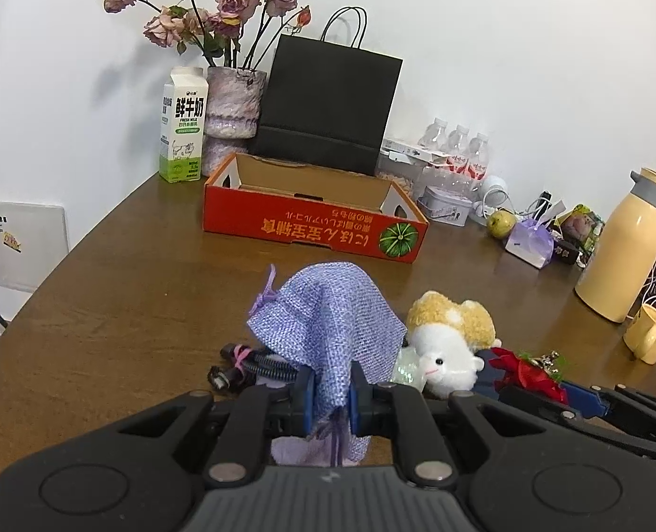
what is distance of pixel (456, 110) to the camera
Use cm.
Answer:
It's about 77.9 centimeters away.
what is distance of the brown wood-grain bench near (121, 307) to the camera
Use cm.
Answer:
It's about 31.4 centimeters away.
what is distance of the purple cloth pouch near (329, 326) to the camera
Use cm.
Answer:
It's about 14.8 centimeters away.
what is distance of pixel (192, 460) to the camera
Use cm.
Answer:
It's about 6.8 centimeters away.
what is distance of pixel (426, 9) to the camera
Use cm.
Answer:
It's about 64.6 centimeters away.
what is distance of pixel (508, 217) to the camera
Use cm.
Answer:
It's about 74.6 centimeters away.
